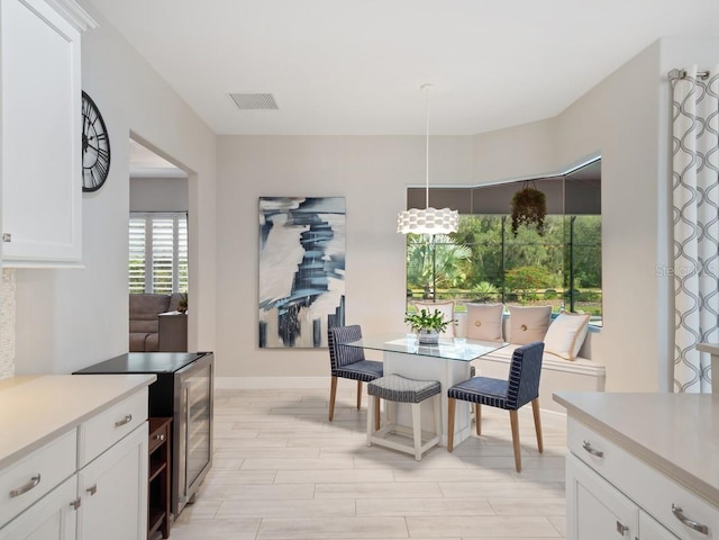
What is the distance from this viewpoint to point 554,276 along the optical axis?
4730 mm

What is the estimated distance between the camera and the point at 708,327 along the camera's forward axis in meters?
2.78

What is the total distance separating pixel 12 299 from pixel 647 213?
3.80 metres

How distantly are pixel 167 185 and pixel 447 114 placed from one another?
458cm

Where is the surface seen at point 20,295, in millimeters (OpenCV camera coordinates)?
(-1597, 119, 2080)

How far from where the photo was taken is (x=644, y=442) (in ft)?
3.80

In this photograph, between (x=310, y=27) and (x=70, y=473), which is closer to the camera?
(x=70, y=473)

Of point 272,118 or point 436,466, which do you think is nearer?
point 436,466

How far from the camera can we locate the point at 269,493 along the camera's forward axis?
269cm

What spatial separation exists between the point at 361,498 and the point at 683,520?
1939 mm

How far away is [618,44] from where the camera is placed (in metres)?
3.04

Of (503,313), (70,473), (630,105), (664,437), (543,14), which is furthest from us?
(503,313)

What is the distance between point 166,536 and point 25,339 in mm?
1194

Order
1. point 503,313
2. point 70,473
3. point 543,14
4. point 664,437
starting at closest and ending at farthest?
point 664,437
point 70,473
point 543,14
point 503,313

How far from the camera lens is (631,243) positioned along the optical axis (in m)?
3.25

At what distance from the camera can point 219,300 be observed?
5016mm

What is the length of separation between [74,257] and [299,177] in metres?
3.39

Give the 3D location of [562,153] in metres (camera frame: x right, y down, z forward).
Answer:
(2.00, -1.15, 4.36)

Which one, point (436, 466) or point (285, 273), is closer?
point (436, 466)

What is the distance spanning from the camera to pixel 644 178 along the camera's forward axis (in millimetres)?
3107

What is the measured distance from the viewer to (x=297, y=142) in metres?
5.07

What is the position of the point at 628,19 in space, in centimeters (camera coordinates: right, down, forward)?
(167, -155, 274)

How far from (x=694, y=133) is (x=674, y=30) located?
0.70 meters
